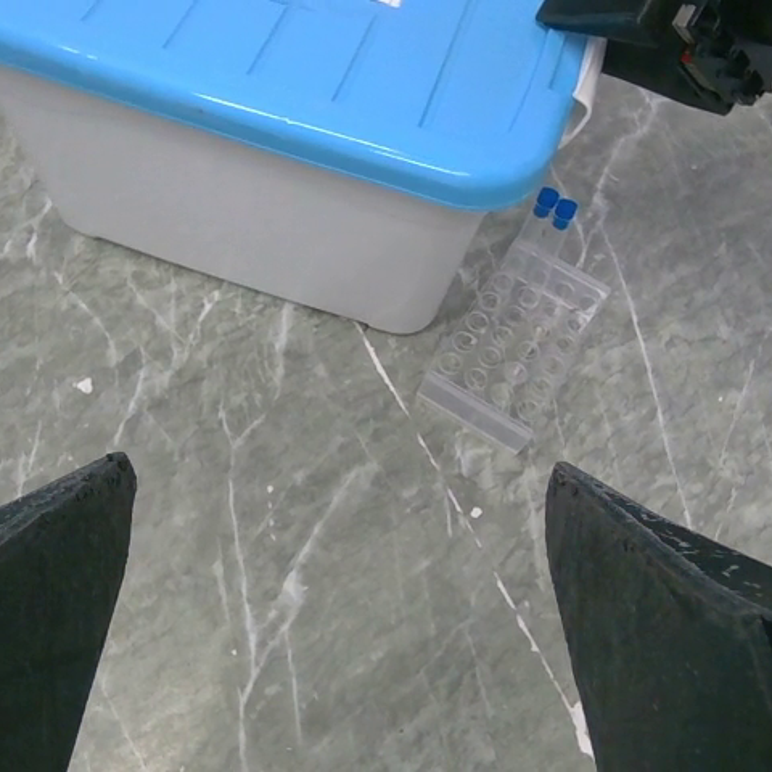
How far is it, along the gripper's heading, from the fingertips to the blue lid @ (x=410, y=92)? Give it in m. 0.24 m
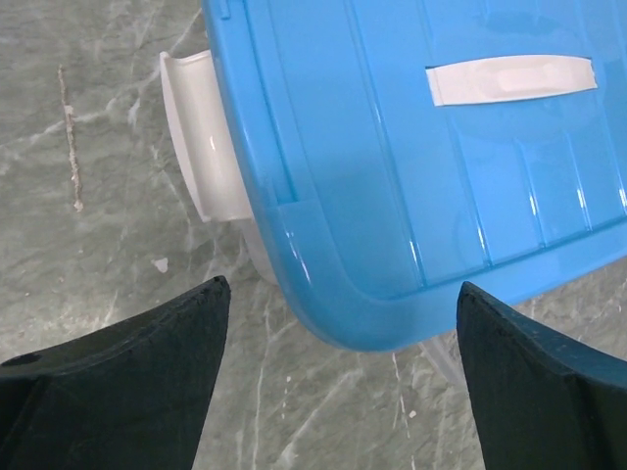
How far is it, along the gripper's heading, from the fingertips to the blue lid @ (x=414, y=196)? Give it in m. 0.06 m
